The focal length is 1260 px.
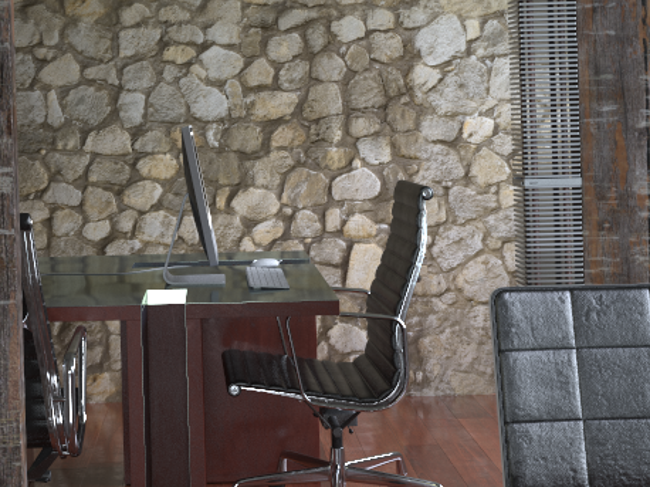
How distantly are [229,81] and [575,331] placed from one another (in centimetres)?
338

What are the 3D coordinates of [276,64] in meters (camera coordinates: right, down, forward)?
(-0.21, -0.78, 5.50)

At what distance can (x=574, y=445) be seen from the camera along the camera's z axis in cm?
230

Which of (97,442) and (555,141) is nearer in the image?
(555,141)

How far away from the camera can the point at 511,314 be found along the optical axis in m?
2.31

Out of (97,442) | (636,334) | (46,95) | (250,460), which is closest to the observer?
(636,334)

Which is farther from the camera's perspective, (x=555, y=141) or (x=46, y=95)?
(x=46, y=95)

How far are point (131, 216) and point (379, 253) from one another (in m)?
1.10

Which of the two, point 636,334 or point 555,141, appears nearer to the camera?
point 636,334

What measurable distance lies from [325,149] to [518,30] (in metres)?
2.98

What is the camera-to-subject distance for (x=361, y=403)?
3.68 meters

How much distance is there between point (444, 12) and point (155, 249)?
1.64 m

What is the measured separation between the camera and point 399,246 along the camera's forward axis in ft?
12.8

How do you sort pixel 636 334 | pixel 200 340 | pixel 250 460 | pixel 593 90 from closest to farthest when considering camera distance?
pixel 636 334
pixel 593 90
pixel 200 340
pixel 250 460

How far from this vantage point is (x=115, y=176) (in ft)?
18.0

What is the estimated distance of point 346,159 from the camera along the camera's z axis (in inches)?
219

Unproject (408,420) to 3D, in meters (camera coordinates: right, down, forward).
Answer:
(0.32, 0.71, 5.23)

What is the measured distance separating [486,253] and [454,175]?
0.37 m

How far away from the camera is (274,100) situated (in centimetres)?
550

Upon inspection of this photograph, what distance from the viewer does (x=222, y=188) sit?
5519mm

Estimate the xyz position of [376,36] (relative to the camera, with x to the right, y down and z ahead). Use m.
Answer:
(0.23, -0.91, 5.52)

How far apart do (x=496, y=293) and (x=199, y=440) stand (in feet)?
4.63

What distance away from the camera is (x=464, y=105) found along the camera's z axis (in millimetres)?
5582
